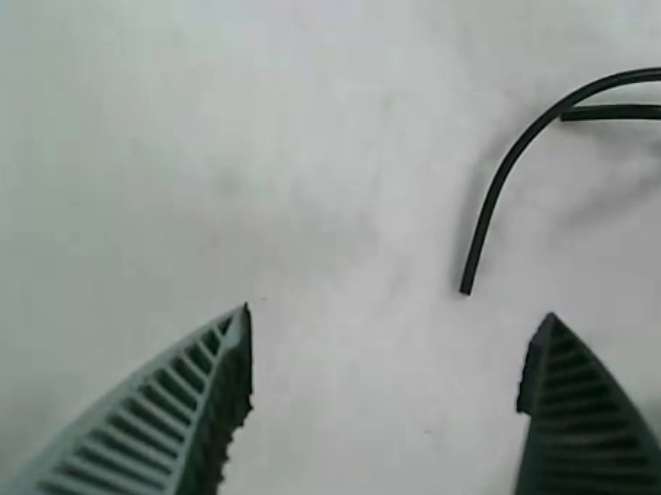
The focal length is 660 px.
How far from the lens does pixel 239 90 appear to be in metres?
0.194

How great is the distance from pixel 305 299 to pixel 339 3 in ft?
0.300

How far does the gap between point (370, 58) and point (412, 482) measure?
4.68 inches

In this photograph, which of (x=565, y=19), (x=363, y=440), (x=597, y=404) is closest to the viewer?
(x=597, y=404)

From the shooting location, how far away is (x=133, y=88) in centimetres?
19.5

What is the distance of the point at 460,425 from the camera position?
0.580 feet

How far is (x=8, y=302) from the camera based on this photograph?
184 millimetres

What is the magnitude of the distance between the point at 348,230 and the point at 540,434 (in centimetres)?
9.8

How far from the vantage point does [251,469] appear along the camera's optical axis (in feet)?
0.574

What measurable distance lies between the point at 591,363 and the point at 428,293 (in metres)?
0.077

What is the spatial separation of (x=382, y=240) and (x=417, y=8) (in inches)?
2.89

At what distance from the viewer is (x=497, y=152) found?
190 mm

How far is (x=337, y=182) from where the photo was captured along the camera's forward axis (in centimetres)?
18.9

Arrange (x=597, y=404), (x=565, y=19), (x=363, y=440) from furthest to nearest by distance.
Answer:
(x=565, y=19) > (x=363, y=440) > (x=597, y=404)

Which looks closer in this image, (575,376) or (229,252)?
(575,376)

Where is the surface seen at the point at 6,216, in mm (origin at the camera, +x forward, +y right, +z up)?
(189, -95, 9)

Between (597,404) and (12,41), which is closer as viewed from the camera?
(597,404)

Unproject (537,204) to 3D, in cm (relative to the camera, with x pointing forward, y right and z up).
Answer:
(18.7, 5.8, 1.2)

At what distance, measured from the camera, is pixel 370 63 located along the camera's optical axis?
0.195m

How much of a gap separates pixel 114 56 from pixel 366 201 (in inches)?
3.56

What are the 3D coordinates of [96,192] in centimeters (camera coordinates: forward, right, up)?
(18.9, -6.9, 1.6)

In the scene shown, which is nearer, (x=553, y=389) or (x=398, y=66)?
(x=553, y=389)

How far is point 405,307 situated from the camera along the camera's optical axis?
18.2cm
